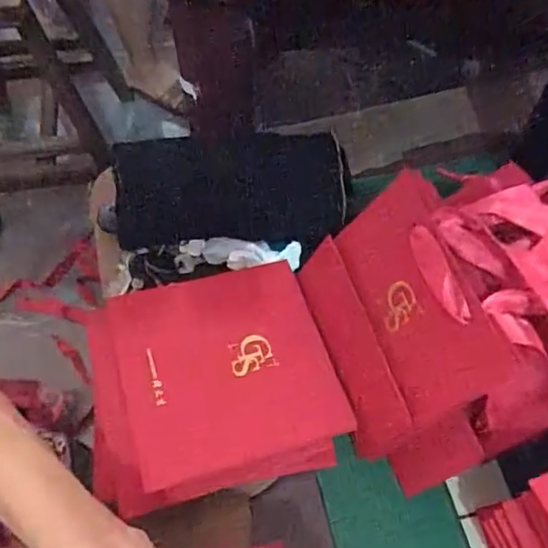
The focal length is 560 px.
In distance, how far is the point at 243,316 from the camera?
1.314 ft

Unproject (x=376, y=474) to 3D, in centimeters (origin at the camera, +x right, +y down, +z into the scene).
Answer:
(7.0, 13.6, 37.9)

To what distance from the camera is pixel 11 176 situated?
997mm

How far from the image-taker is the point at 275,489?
0.38 metres

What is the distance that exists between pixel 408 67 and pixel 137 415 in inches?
15.35

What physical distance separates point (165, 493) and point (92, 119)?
1.10m

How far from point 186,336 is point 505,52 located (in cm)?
38.4

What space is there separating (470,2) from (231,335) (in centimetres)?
33.2

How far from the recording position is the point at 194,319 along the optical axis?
0.40 meters

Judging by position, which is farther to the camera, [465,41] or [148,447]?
[465,41]

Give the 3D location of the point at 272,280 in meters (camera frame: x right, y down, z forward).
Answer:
(-0.001, 0.005, 0.422)

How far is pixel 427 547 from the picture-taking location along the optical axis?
1.182ft

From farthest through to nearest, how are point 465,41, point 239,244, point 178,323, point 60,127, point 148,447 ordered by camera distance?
point 60,127 → point 465,41 → point 239,244 → point 178,323 → point 148,447

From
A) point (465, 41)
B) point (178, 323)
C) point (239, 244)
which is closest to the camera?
point (178, 323)

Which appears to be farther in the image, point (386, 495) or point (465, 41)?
point (465, 41)

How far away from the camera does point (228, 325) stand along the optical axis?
1.299ft

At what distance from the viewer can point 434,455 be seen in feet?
1.17

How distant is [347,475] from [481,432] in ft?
0.31

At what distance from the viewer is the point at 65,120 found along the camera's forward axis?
120.8 centimetres

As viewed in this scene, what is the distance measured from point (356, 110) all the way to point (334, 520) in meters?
0.39

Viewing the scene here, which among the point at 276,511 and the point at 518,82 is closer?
the point at 276,511

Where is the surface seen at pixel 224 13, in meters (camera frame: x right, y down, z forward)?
(-0.042, -0.220, 0.473)

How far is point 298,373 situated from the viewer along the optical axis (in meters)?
0.38
